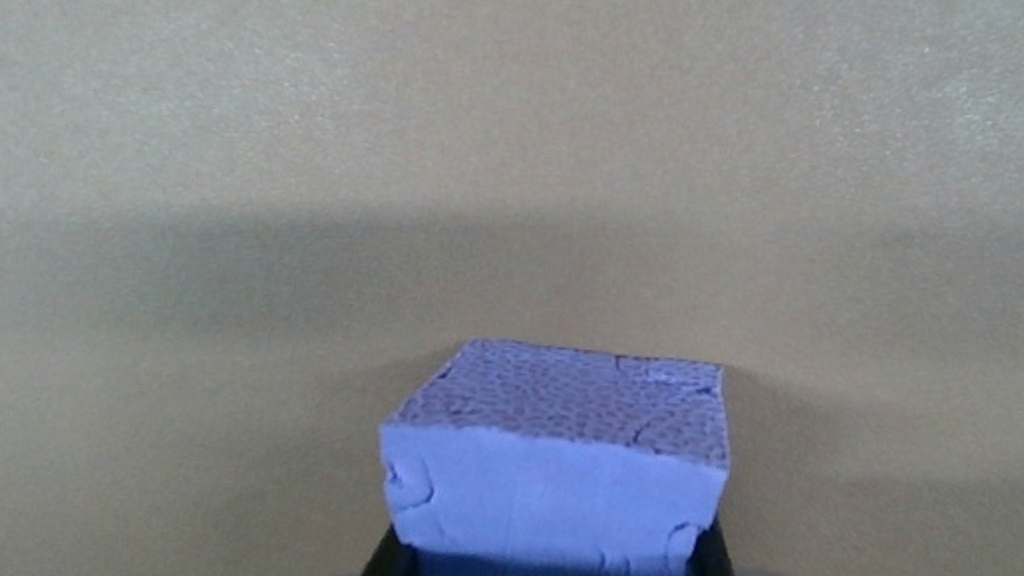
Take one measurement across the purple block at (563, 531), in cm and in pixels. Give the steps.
Real size: about 5.2 cm
Endpoints: (398, 531), (700, 531)
Apparent size = 700 - 398 = 302 px
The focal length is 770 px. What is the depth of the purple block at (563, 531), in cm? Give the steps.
Distance from the camera = focal length * real size / apparent size = 770 * 5.2 / 302 = 13.3 cm
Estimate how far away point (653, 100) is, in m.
0.180
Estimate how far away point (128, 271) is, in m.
0.196
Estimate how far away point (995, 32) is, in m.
0.171
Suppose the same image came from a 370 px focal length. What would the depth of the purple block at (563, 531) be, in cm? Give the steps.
Distance from the camera = focal length * real size / apparent size = 370 * 5.2 / 302 = 6.4 cm
